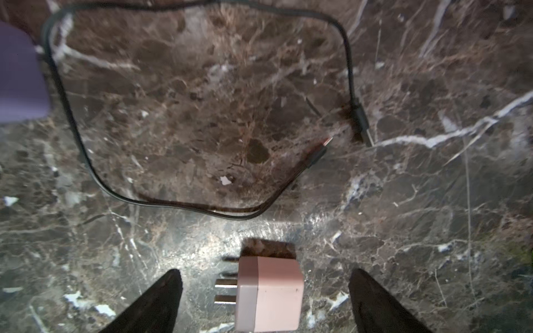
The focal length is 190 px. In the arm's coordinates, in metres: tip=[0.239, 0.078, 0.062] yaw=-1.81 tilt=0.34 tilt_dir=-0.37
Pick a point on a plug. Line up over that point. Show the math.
Plug: at (274, 294)
Spot straight below the gripper: (262, 232)
Offset right in the image ~ 0.008 m
Offset up in the image ~ -0.031 m
Image right, in the arm's axes = (cos(yaw), sin(yaw)) = (cos(-1.81), sin(-1.81)) = (-0.237, -0.972)
Image up, in the arm's axes = (-sin(yaw), cos(yaw)) = (0.972, -0.237)
Move = offset right * image right + offset up * image up = 0.008 * (-0.237, -0.972) + (-0.031) * (0.972, -0.237) = (-0.032, 0.000) m
Target = tip + move = (0.239, 0.078) + (-0.032, 0.000) = (0.207, 0.078) m
Length of the move = sqrt((-0.032)**2 + 0.000**2) = 0.032 m
Lined up before the move (within 0.02 m)? 0.032 >= 0.02, so no
